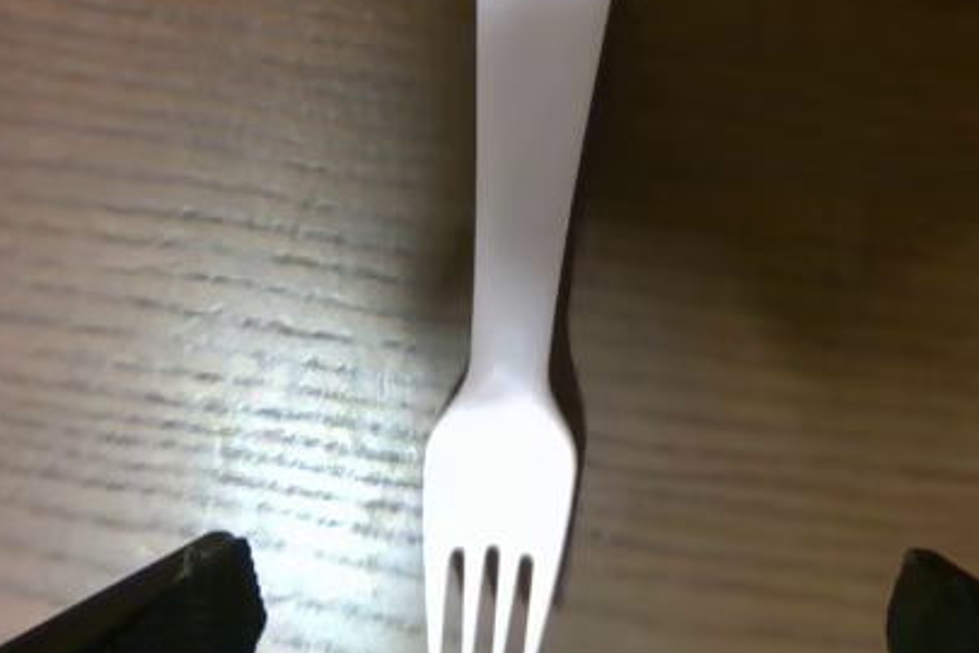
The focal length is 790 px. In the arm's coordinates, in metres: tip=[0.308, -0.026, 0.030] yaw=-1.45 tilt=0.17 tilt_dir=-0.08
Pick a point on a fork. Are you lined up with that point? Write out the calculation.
Fork: pixel (499, 494)
Spot straight below the gripper: (555, 467)
Offset right in the image ≈ -0.010 m
Offset up in the image ≈ -0.005 m
Image right, in the arm's axes = (cos(yaw), sin(yaw)) = (cos(-1.45), sin(-1.45)) = (0.121, -0.993)
Image up, in the arm's axes = (-sin(yaw), cos(yaw)) = (0.993, 0.121)
Move = offset right * image right + offset up * image up = -0.010 * (0.121, -0.993) + (-0.005) * (0.993, 0.121) = (-0.006, 0.009) m
Goal = tip + move = (0.308, -0.026) + (-0.006, 0.009) = (0.302, -0.017) m
Distance to move = sqrt((-0.006)^2 + 0.009^2) = 0.011 m
Lined up (within 0.02 m)? 0.011 < 0.02, so yes
